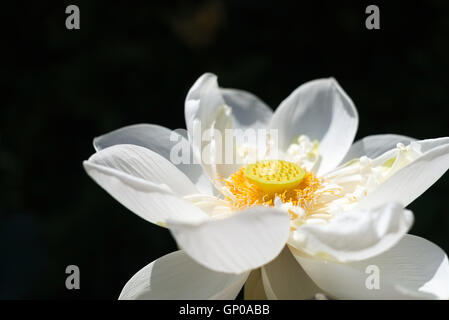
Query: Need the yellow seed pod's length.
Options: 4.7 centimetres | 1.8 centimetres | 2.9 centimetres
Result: 2.9 centimetres
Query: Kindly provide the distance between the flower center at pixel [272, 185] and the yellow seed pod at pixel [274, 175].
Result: 0.8 centimetres
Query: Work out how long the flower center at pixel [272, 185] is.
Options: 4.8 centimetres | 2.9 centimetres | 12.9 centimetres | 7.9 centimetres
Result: 4.8 centimetres
